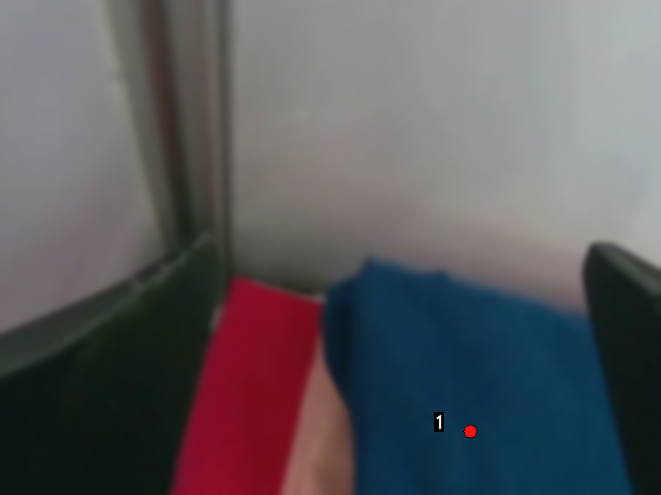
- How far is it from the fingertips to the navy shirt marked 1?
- roughly 0.13 meters
